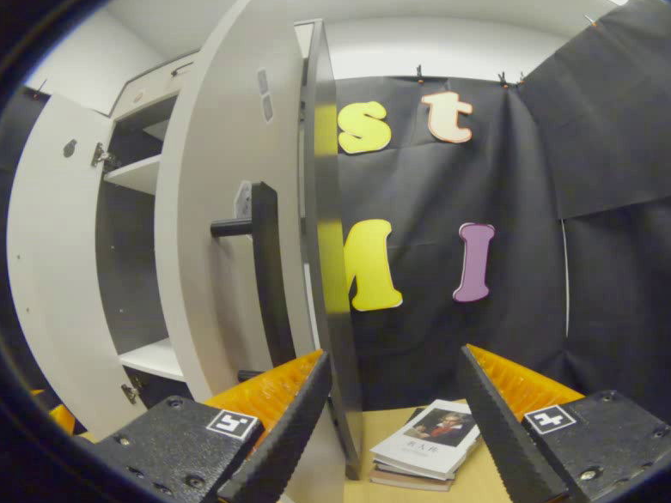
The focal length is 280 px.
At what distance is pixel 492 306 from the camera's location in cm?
75.4

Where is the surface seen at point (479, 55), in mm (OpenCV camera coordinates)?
(623, -1067, 839)

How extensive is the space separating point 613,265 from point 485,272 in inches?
16.47

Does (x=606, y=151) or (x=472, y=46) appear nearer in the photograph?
(x=606, y=151)

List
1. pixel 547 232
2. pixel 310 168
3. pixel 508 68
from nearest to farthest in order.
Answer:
pixel 310 168 → pixel 547 232 → pixel 508 68

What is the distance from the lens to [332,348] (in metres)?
0.352

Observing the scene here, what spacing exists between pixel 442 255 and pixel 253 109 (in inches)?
28.65

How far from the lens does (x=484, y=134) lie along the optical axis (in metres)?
0.786

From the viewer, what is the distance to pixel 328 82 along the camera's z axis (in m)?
0.495

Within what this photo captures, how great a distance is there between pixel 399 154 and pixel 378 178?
12.3 cm

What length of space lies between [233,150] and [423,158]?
778 mm

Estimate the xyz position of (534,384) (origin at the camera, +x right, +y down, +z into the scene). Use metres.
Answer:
(0.078, 0.065, 0.078)

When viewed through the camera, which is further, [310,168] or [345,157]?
[345,157]

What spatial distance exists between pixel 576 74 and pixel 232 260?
1.039 meters

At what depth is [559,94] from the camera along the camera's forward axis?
0.530m

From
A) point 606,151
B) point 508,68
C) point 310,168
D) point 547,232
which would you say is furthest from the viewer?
point 508,68

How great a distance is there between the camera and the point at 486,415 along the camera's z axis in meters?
0.080

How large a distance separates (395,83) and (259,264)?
110.9cm

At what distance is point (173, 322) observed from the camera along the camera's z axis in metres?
0.110

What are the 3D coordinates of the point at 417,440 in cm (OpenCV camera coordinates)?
(14.1, 43.4, 40.7)

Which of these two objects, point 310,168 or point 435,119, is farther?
point 435,119

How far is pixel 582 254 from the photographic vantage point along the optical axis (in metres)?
0.592

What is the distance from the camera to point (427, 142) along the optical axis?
0.821 m
